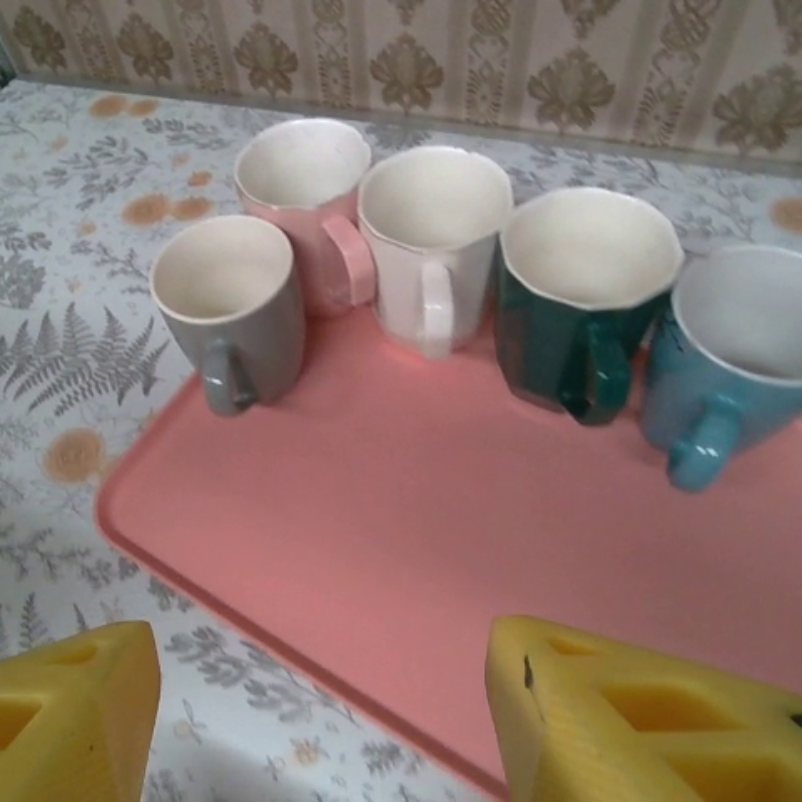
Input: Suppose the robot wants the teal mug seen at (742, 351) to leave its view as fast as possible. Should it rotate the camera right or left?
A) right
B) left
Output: B) left
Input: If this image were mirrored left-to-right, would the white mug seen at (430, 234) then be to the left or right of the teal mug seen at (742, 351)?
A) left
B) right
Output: B) right
